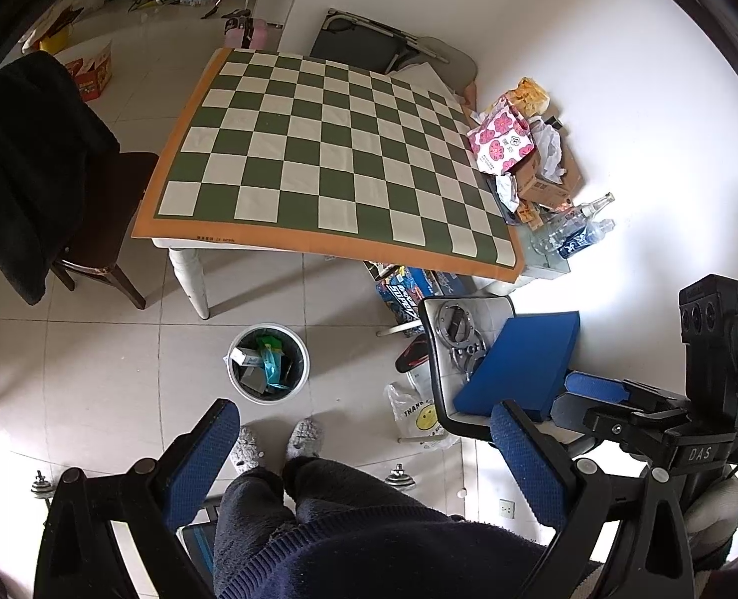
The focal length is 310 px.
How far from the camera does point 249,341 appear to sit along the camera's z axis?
898 mm

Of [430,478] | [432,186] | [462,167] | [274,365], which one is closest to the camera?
[432,186]

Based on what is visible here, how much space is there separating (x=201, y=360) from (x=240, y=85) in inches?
36.08

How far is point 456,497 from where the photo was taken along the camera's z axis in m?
1.217

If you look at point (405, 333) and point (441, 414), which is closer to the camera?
point (441, 414)

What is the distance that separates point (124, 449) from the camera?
0.744m

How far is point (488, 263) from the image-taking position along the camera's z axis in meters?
0.688

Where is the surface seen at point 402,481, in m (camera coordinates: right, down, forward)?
(0.138, 0.718, 1.050)

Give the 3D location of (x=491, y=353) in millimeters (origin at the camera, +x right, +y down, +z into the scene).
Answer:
(408, 177, 948)

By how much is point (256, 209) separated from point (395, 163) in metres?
0.353

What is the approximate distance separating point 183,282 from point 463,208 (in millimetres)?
719

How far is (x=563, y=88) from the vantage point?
779mm

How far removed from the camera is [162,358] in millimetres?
927

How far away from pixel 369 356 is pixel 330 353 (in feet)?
0.569

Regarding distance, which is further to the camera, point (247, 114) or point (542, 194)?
point (542, 194)

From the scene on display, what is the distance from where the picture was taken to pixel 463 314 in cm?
97.1

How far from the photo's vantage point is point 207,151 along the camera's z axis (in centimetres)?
48.0

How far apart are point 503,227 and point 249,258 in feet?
3.154

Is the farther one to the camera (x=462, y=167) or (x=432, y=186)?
(x=462, y=167)

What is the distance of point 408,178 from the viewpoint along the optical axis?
666 millimetres

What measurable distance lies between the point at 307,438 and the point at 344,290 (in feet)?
2.098

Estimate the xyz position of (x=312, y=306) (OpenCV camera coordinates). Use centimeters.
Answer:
(-23.1, 2.8, 124.2)

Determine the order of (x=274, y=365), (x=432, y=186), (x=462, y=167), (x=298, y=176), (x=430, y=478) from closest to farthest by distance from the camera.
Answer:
(x=298, y=176) < (x=432, y=186) < (x=462, y=167) < (x=274, y=365) < (x=430, y=478)
